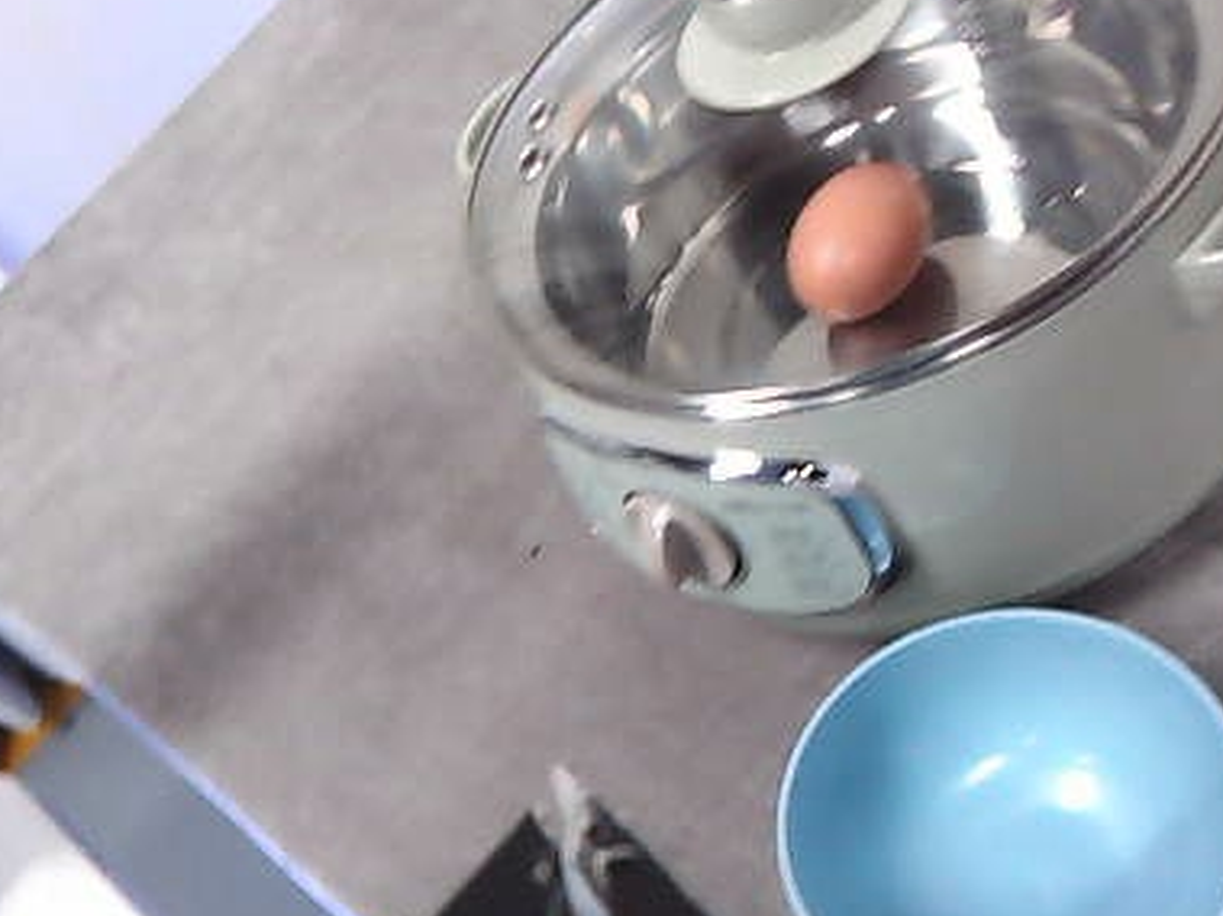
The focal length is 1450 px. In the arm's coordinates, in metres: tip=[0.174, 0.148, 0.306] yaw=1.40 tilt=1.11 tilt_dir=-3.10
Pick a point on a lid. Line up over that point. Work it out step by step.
Lid: pixel (1014, 17)
Spot straight below the gripper: below the image
Error right in the image ≈ 0.083 m
Error up in the image ≈ 0.384 m
Image right, in the arm's axes = (cos(yaw), sin(yaw)) = (cos(1.40), sin(1.40)) = (0.170, 0.985)
Image up, in the arm's axes = (-sin(yaw), cos(yaw)) = (-0.985, 0.170)
Move = error right * image right + error up * image up = 0.083 * (0.170, 0.985) + 0.384 * (-0.985, 0.170) = (-0.364, 0.147) m
New position = tip + move = (0.174, 0.148) + (-0.364, 0.147) = (-0.190, 0.295) m
Distance to move = sqrt((-0.364)^2 + 0.147^2) = 0.393 m
Lined up already (within 0.02 m)? 0.393 >= 0.02, so no
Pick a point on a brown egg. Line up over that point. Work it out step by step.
Brown egg: pixel (863, 227)
Spot straight below the gripper: below the image
Error right in the image ≈ 0.022 m
Error up in the image ≈ 0.321 m
Image right, in the arm's axes = (cos(yaw), sin(yaw)) = (cos(1.40), sin(1.40)) = (0.170, 0.985)
Image up, in the arm's axes = (-sin(yaw), cos(yaw)) = (-0.985, 0.170)
Move = error right * image right + error up * image up = 0.022 * (0.170, 0.985) + 0.321 * (-0.985, 0.170) = (-0.312, 0.076) m
New position = tip + move = (0.174, 0.148) + (-0.312, 0.076) = (-0.138, 0.224) m
Distance to move = sqrt((-0.312)^2 + 0.076^2) = 0.321 m
Lined up already (within 0.02 m)? 0.321 >= 0.02, so no
